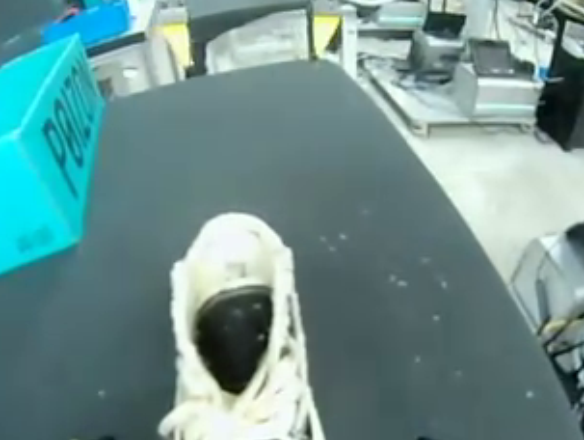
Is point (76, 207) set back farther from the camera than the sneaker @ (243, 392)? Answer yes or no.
yes
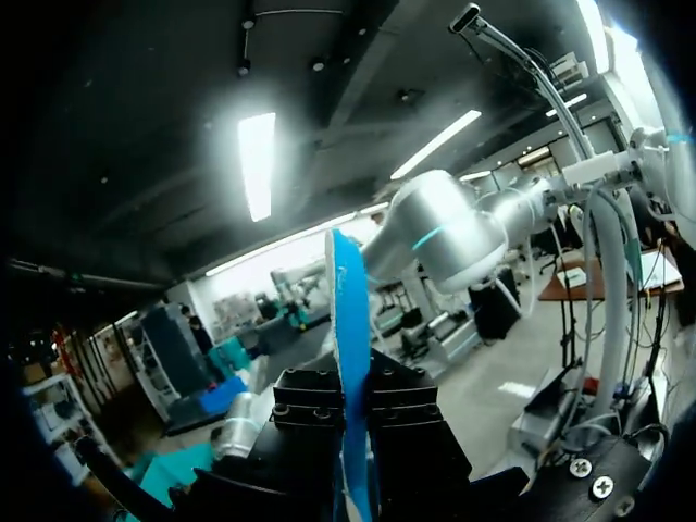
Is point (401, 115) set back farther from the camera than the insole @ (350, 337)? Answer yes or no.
yes
